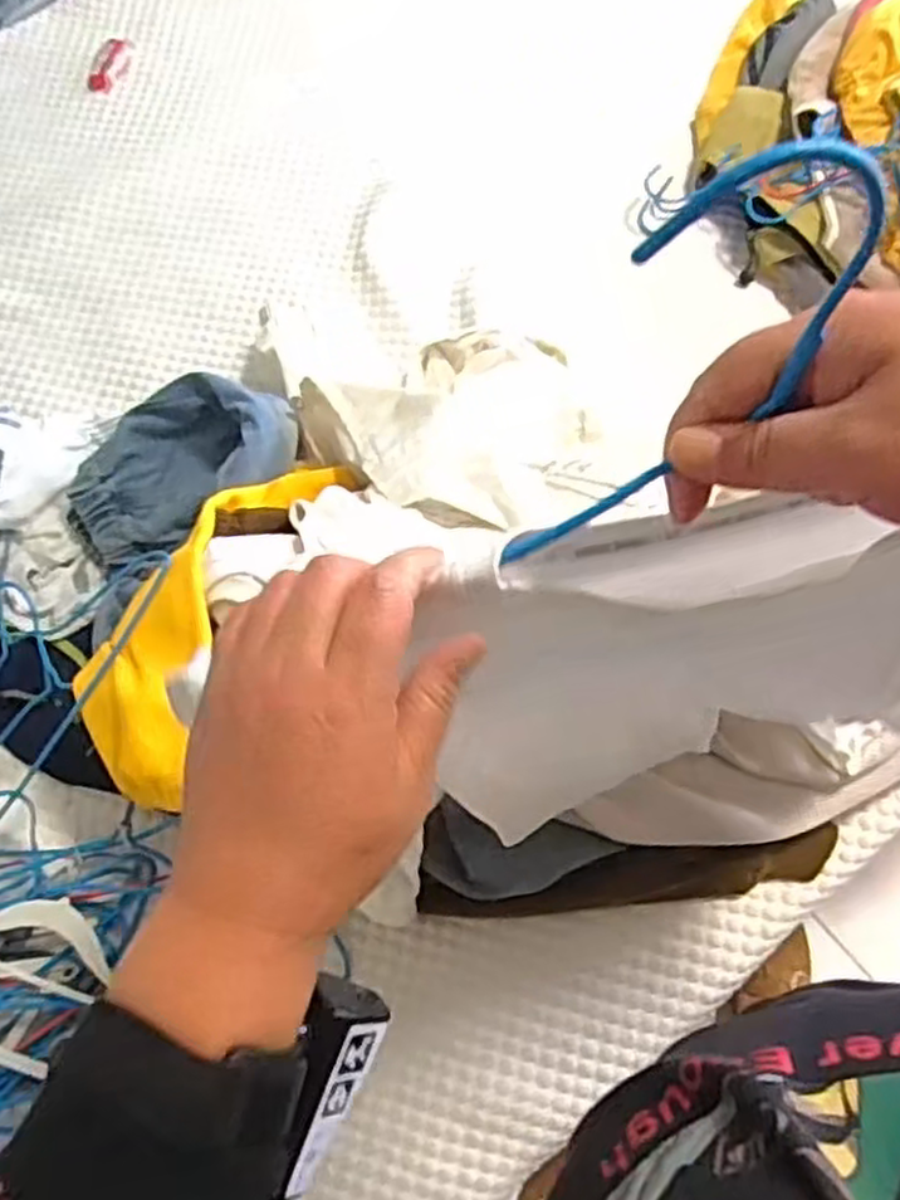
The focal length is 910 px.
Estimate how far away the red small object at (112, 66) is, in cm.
127.1
